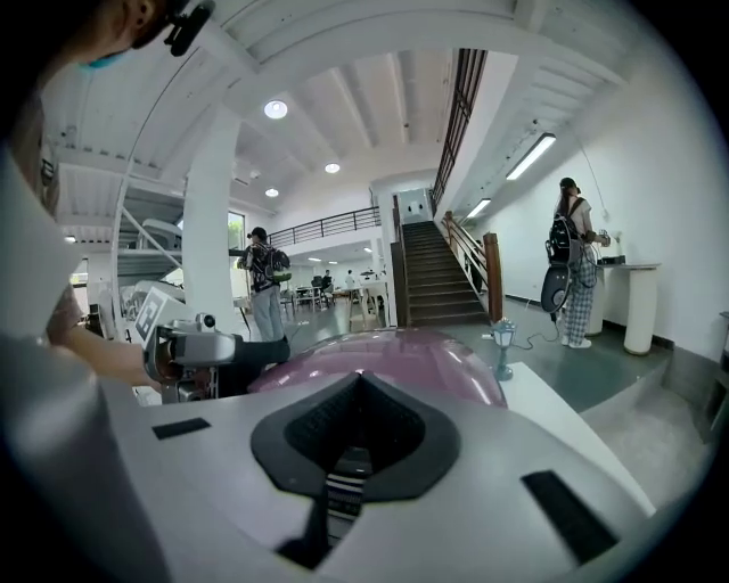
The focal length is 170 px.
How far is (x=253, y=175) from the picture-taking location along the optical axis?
544.7cm

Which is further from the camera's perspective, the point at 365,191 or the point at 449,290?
the point at 365,191

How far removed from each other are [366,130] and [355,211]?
3182mm

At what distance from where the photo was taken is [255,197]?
255.62 inches

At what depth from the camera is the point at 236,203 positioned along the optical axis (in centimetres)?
590.9

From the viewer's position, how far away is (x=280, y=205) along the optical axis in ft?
24.643

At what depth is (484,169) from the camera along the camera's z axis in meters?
2.175

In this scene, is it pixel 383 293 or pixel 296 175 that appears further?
pixel 296 175

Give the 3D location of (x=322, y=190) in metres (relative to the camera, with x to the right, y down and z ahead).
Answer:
(-1.841, -4.367, 6.916)

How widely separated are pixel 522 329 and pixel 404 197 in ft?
24.589

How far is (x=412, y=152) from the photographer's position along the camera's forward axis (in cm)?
570.6

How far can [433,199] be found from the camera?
555.6cm

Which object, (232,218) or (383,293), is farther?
(232,218)

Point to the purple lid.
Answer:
(423, 359)

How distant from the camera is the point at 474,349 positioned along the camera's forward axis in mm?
1566

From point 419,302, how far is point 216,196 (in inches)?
117.12

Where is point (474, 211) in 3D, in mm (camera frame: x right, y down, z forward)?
(2674, -1893, 3555)

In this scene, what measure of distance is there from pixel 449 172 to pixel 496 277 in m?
2.888
